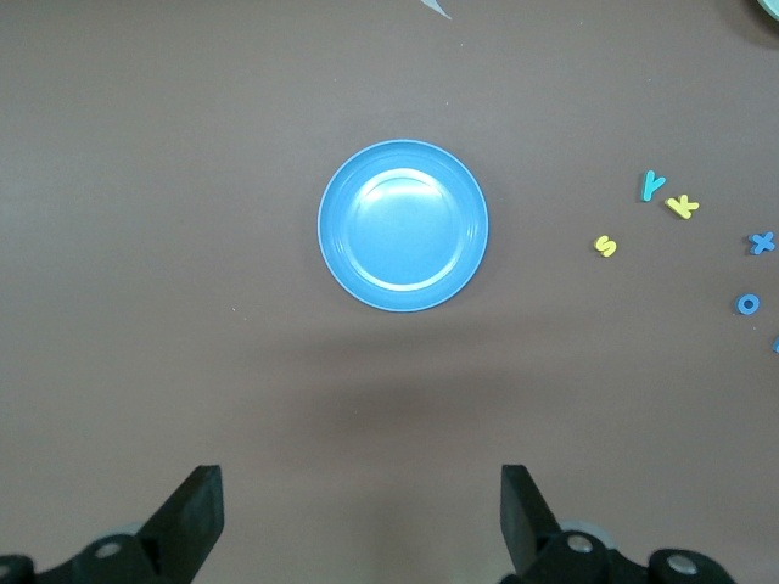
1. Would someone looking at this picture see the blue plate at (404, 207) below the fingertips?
No
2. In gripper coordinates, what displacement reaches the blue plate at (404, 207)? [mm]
right 23, up 133, forward 408
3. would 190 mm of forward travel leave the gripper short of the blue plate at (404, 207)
Yes
